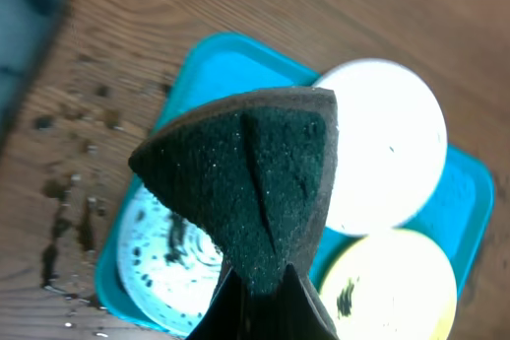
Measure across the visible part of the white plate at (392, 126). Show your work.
True size ≈ 18.4 cm
Edge pixels: (375, 59), (391, 226)
Size in the image = √((391 − 375)² + (226 − 59)²) = 168 px
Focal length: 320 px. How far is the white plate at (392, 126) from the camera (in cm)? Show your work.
Distance from the camera = focal length × true size ÷ size in the image = 320 × 18.4 ÷ 168 = 35.0 cm
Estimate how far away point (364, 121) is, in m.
0.354
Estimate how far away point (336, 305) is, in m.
0.371
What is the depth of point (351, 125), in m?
0.351
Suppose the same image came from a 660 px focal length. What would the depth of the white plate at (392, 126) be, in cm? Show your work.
Distance from the camera = focal length × true size ÷ size in the image = 660 × 18.4 ÷ 168 = 72.3 cm
